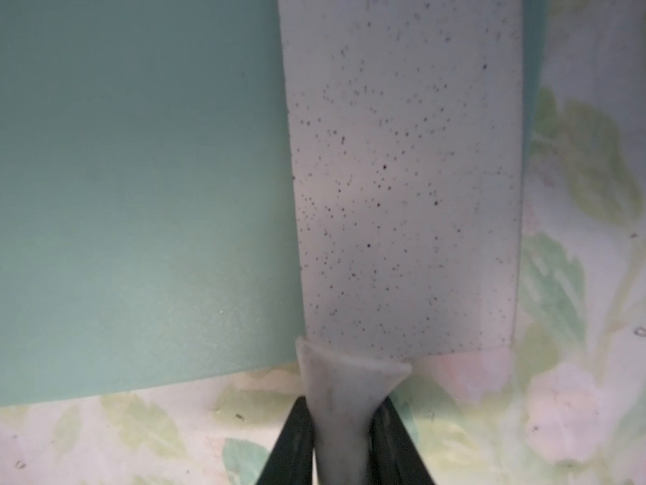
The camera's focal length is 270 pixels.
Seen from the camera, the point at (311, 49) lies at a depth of 0.077 m.
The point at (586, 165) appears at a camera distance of 0.088 m.
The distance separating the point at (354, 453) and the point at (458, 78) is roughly 0.107 m.
